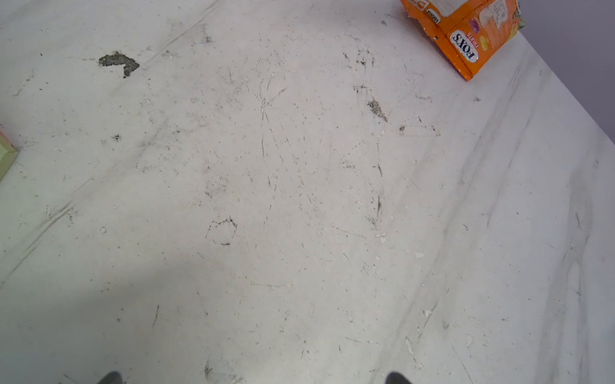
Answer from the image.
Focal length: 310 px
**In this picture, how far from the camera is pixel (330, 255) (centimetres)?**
25.8 cm.

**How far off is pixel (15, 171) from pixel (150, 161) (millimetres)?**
90 mm.

